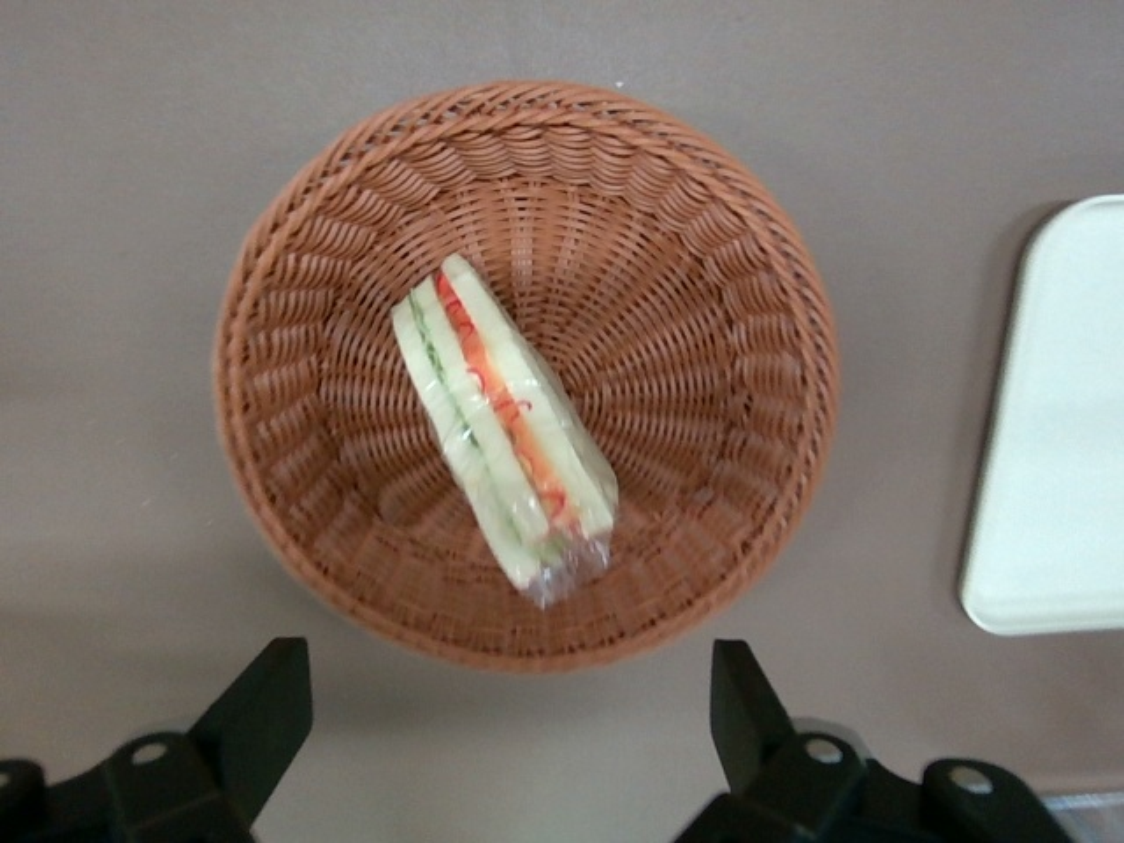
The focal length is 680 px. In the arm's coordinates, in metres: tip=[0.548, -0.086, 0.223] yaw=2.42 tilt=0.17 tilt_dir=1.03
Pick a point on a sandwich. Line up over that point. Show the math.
Sandwich: at (501, 422)
Going straight down, the gripper lands at: (525, 468)
Error right in the picture ≈ -0.010 m
Error up in the picture ≈ 0.014 m
Picture right, in the arm's axes = (cos(yaw), sin(yaw)) = (cos(2.42), sin(2.42)) = (-0.751, 0.661)
Picture up, in the arm's axes = (-sin(yaw), cos(yaw)) = (-0.661, -0.751)
Move = error right × picture right + error up × picture up = -0.010 × (-0.751, 0.661) + 0.014 × (-0.661, -0.751) = (-0.002, -0.017) m
Target = tip + move = (0.548, -0.086) + (-0.002, -0.017) = (0.546, -0.103) m
Distance to move = √((-0.002)² + (-0.017)²) = 0.017 m
Lined up already (within 0.02 m)? 0.017 < 0.02, so yes
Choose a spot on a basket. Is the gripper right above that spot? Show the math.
Basket: at (703, 299)
Going straight down, the gripper lands at: (525, 468)
Error right in the picture ≈ 0.090 m
Error up in the picture ≈ 0.052 m
Picture right, in the arm's axes = (cos(yaw), sin(yaw)) = (cos(2.42), sin(2.42)) = (-0.751, 0.661)
Picture up, in the arm's axes = (-sin(yaw), cos(yaw)) = (-0.661, -0.751)
Move = error right × picture right + error up × picture up = 0.090 × (-0.751, 0.661) + 0.052 × (-0.661, -0.751) = (-0.102, 0.020) m
Target = tip + move = (0.548, -0.086) + (-0.102, 0.020) = (0.446, -0.066) m
Distance to move = √((-0.102)² + 0.020²) = 0.104 m
Lined up (within 0.02 m)? 0.104 ≥ 0.02, so no
